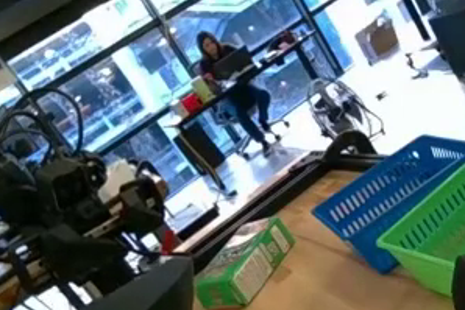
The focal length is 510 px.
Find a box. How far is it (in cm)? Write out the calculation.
Position in the image: (247, 262)
Edge pixels: (207, 307), (281, 223)
Apparent span = √((281 - 207)² + (307 - 223)²) = 112 px
Physical span ≈ 13.5 cm
Distance from the camera = focal length · physical span / apparent span = 510 · 13.5 / 112 = 61.5 cm
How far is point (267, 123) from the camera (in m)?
4.325
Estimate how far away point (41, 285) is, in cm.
49.4
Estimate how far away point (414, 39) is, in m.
4.438
